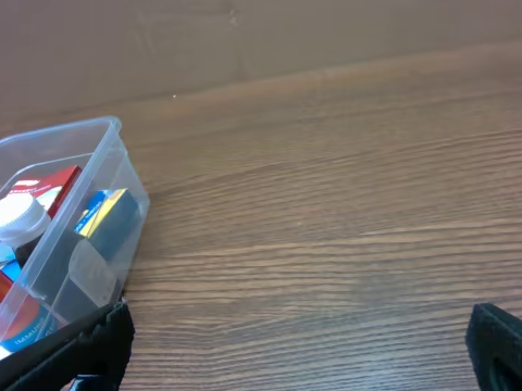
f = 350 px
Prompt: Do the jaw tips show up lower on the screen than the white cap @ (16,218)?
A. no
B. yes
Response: B

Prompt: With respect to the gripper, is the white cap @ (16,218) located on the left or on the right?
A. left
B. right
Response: A

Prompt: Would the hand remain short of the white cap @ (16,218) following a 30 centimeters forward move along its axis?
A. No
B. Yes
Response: A

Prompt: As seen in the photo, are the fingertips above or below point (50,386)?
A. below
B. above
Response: B

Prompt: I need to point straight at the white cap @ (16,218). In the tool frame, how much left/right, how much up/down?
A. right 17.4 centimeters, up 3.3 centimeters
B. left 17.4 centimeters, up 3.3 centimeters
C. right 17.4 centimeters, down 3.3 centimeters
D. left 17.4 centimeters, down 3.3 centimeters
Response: D

